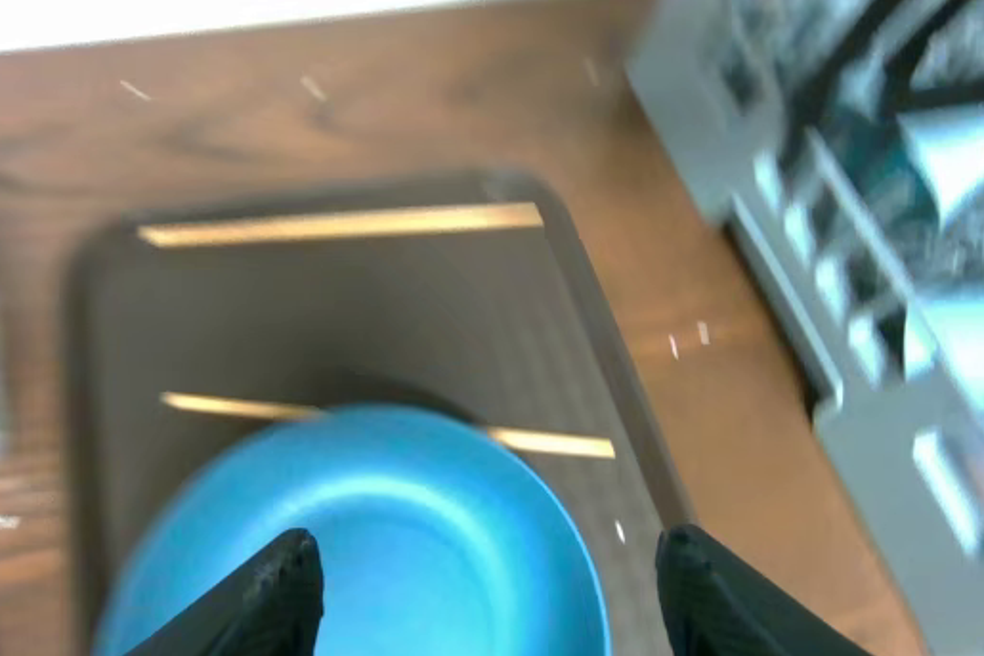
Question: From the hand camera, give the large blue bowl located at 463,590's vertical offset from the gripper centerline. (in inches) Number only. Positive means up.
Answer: -7.0

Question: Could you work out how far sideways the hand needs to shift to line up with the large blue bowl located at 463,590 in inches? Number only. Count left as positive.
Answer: 0.5

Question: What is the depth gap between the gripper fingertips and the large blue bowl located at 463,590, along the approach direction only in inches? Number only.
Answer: 6.1

